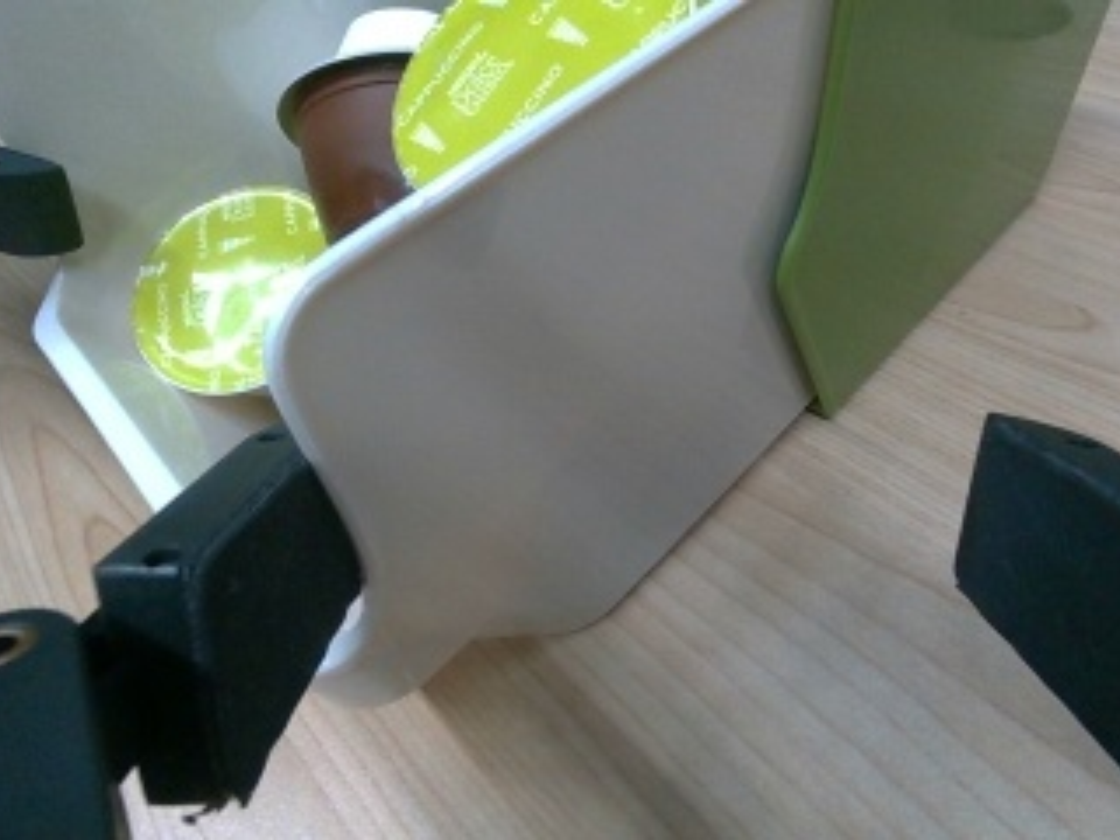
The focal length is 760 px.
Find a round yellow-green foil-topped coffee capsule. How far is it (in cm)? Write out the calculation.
Location: (222, 271)
Edges: (178, 382), (262, 189)
Apparent size = √((262 − 178)² + (382 − 189)²) = 210 px
Real size ≈ 5.1 cm
Depth = focal length × real size / apparent size = 760 × 5.1 / 210 = 18.5 cm
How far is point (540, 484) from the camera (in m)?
0.112
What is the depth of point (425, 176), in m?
0.122
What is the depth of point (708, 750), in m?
0.145
